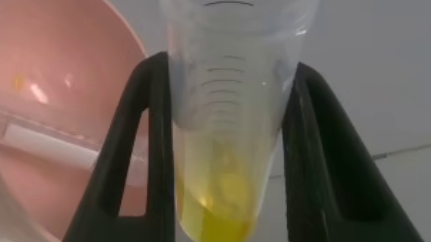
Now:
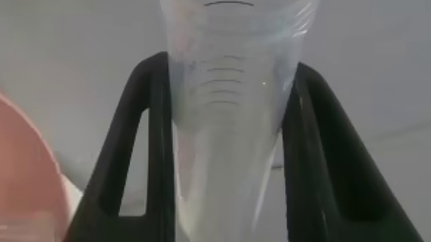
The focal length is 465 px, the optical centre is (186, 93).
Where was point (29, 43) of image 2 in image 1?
out of view
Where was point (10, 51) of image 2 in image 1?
[126, 2]
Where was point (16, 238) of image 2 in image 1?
hidden
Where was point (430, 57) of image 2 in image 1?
out of view
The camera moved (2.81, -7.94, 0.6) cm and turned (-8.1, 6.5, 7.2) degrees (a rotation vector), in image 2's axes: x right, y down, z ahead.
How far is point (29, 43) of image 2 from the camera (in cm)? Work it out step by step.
Match in image 1: out of view, so can't triangulate
Depth by eye ≈ 31.9 cm
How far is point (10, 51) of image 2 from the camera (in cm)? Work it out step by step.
Match in image 1: (126, 2)
Lens distortion: small
With the camera's turn undone = (126, 2) rotated by (8.1, -6.5, -7.2) degrees = (52, -59)
Parallax in y = -59 - 51 = -110 px
Pixels from centre = -59 - 93 = -152 px
Depth = (focal length × move down - pixels from centre × move ahead) / parallax = (465 × (-7.94) - (-152) × 0.6) / (-110) = (-3692.1 - (-91.2)) / (-110) = -3600.9 / (-110) = 32.7 cm
